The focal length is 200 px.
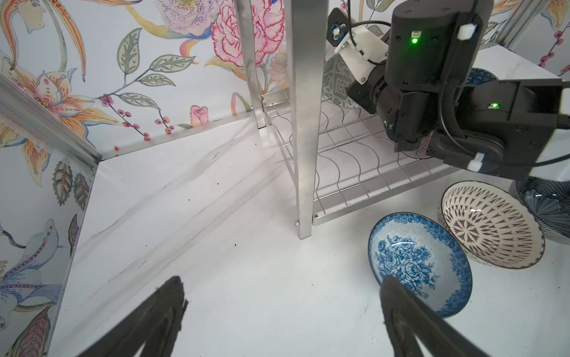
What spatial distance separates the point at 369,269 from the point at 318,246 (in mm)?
80

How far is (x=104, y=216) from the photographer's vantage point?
0.386 meters

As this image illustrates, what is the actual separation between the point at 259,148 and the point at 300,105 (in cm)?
32.2

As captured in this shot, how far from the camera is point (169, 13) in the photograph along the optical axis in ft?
1.139

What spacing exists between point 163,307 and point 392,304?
0.094 m

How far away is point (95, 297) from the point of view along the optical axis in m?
0.314

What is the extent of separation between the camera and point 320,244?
0.330 meters

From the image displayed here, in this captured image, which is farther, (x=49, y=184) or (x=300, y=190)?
(x=49, y=184)

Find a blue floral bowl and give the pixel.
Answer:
[419,262]

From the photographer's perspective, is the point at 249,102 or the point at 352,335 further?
the point at 249,102

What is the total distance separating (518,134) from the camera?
0.166m

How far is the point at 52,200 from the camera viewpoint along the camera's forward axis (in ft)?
1.291

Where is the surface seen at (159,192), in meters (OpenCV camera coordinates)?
(-0.256, 0.026, 0.405)

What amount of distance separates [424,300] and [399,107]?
0.231m

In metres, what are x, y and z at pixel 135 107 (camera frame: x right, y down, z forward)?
(-0.339, -0.150, 0.446)

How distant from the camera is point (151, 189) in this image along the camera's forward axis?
1.346ft

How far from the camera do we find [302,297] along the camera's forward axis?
295 millimetres

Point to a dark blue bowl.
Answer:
[546, 210]

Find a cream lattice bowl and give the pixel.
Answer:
[490,225]

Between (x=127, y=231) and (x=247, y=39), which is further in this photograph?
(x=127, y=231)
